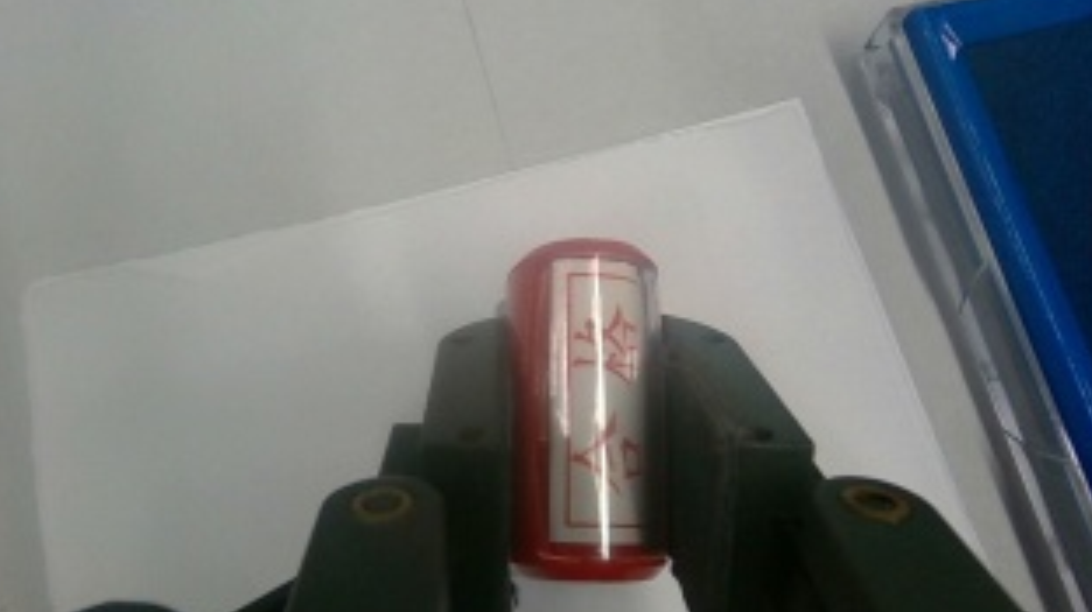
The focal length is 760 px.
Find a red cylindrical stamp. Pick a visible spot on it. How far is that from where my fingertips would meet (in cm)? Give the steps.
Where the fingertips would meet: pixel (573, 386), depth ≈ 11.2 cm
Red cylindrical stamp: pixel (582, 299), depth ≈ 9.4 cm
Forward = object depth − fingertip depth = 9.4 − 11.2 = -1.8 cm
Right of the fingertips ≈ 0.0 cm
Down from the fingertips ≈ -1.2 cm
Distance = √(forward² + right² + down²) = √((-1.8)² + 0.0² + (-1.2)²) = 2.2 cm
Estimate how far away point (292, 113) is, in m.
0.150
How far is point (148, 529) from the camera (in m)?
0.131
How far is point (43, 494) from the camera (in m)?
0.132
